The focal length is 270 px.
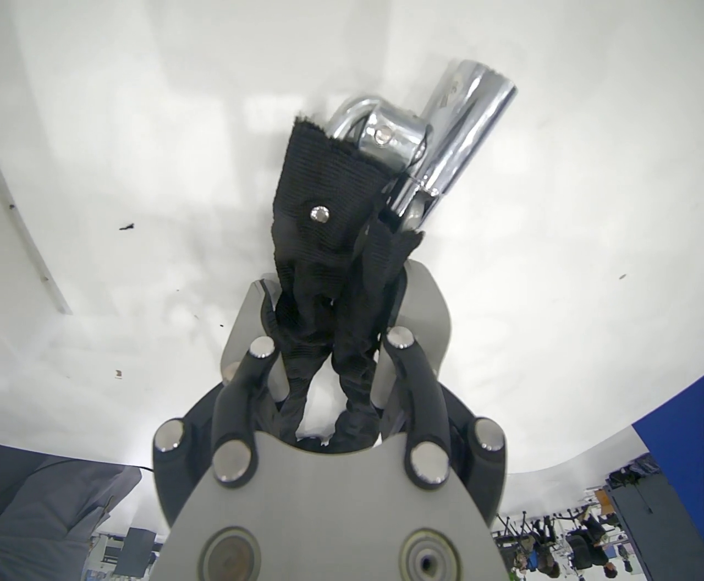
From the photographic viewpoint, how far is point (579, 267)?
0.111 meters

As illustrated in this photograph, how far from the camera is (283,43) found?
0.204ft

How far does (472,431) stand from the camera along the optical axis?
6.5cm

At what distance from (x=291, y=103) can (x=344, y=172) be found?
0.025m

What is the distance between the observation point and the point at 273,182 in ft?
0.276

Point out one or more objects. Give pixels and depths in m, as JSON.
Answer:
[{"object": "lock", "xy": [466, 120], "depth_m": 0.064}]

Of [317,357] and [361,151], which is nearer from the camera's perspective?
[361,151]

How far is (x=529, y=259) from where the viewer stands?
108mm

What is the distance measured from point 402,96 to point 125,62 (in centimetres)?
7.3

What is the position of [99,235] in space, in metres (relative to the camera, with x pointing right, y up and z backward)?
(-0.091, 0.016, -0.093)

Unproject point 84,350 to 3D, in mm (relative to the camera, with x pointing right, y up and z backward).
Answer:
(-143, -39, -135)

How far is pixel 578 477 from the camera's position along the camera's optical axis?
8.720 ft

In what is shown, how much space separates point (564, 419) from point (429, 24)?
0.992ft

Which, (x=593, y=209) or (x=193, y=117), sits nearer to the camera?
(x=193, y=117)

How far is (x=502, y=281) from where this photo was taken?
0.115m

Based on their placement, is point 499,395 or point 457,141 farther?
point 499,395

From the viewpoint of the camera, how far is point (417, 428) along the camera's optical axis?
0.199 ft

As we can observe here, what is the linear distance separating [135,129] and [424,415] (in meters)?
0.111
